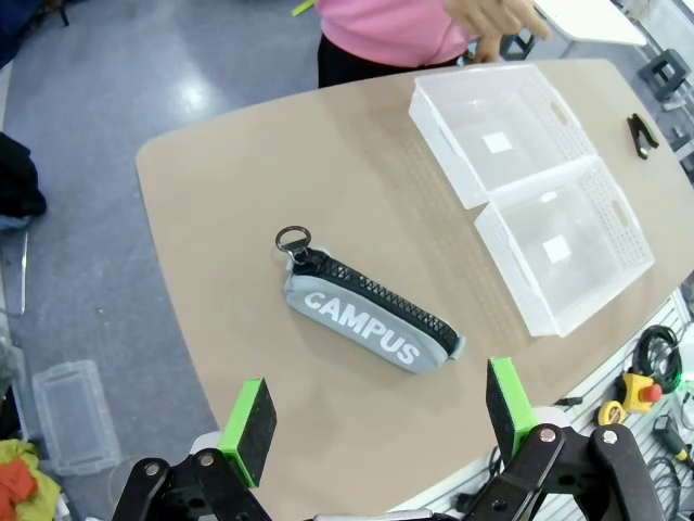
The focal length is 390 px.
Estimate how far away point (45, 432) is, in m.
1.06
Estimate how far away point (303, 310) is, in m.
0.47
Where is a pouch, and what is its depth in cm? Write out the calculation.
Location: (369, 315)
Edge pixels: (289, 262), (442, 364)
Size in pixels = sqrt((442 - 289)**2 + (364 - 262)**2) = 184 px
Actual size ~ 20.4 cm
Depth = focal length * actual size / size in pixels = 390 * 20.4 / 184 = 43.2 cm
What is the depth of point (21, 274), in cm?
122.6
